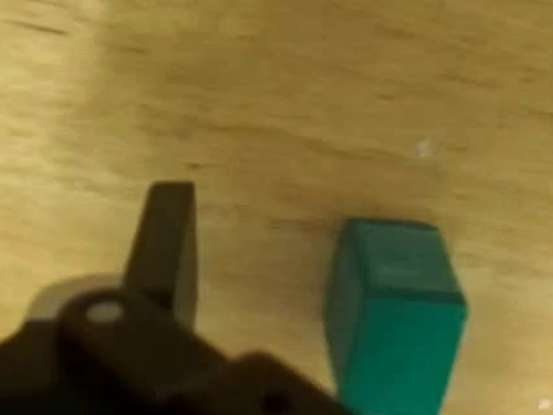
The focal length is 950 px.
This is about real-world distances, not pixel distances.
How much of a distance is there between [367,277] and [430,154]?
0.119ft

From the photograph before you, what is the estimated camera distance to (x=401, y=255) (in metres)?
0.23

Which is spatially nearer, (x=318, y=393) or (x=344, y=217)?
(x=318, y=393)

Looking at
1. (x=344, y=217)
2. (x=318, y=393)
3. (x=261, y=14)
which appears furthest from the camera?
(x=344, y=217)

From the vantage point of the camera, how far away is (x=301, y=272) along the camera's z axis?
245mm

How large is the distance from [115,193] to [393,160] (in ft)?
0.22

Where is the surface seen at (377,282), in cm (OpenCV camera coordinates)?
(2.3, 1.7, 21.5)

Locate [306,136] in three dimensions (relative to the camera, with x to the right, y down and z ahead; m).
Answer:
(0.007, -0.017, 0.226)

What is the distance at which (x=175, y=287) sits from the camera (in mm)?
127

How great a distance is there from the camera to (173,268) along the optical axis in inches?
5.03

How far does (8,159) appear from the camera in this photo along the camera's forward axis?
22.6cm

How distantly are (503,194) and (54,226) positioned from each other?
0.367 feet

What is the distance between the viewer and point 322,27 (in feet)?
0.70

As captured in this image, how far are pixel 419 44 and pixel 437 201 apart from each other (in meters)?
0.04

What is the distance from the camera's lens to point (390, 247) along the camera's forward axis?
0.23m

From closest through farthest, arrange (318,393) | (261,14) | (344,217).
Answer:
(318,393) < (261,14) < (344,217)

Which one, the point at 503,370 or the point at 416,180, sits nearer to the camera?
the point at 416,180

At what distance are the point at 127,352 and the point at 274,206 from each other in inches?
5.11

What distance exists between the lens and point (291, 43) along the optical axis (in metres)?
0.21

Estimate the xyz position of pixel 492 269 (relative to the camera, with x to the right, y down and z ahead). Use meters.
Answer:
(0.056, 0.016, 0.247)

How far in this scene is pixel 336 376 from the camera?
22.9 centimetres

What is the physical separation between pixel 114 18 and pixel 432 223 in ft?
0.31

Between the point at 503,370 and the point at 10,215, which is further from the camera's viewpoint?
the point at 503,370
